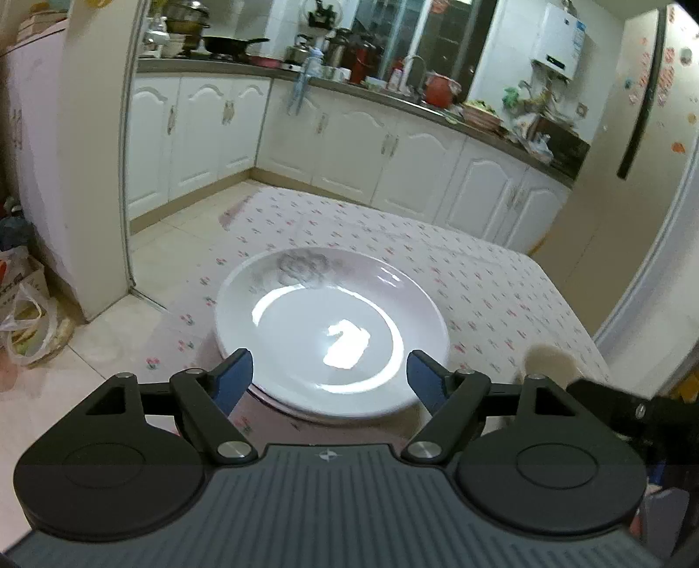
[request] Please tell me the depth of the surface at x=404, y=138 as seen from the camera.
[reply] 62.2 in
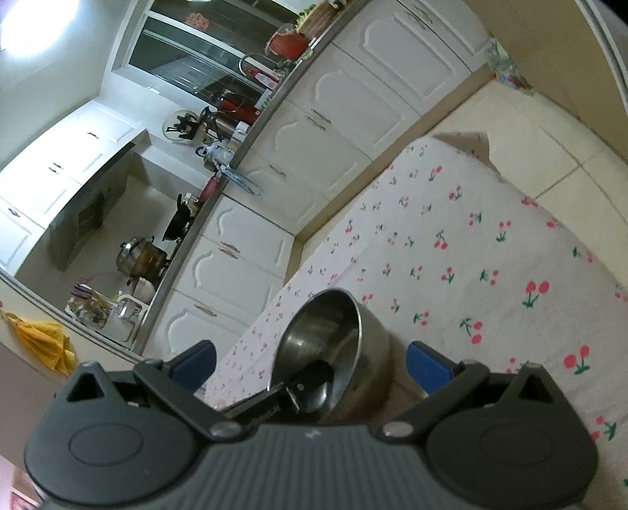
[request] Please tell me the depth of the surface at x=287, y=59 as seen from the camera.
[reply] 56.8 in
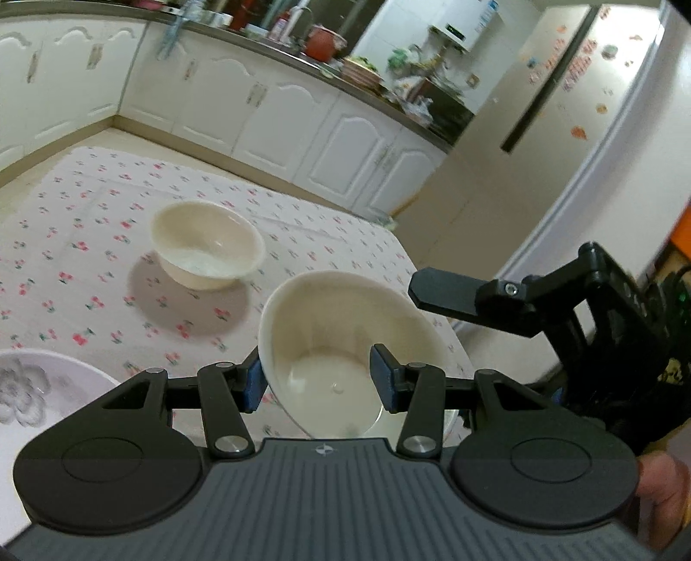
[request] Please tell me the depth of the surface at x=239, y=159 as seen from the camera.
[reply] 62.5 in
